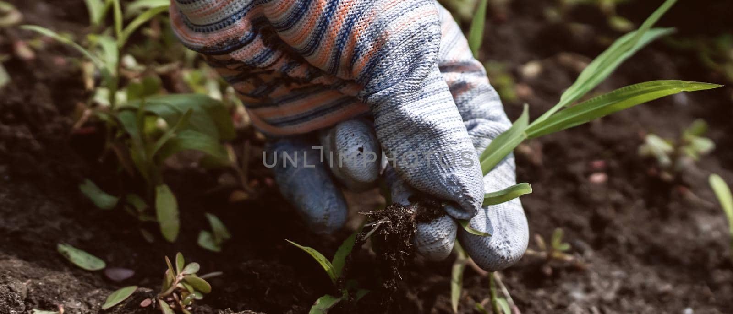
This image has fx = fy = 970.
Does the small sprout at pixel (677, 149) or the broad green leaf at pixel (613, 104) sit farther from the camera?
The small sprout.

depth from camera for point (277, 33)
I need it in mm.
313 millimeters.

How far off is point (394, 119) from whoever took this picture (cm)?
30.4 centimeters.

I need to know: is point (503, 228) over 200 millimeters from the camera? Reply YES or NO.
YES.

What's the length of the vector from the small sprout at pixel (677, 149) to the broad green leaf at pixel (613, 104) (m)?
0.118 meters.

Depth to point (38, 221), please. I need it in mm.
347 millimeters.

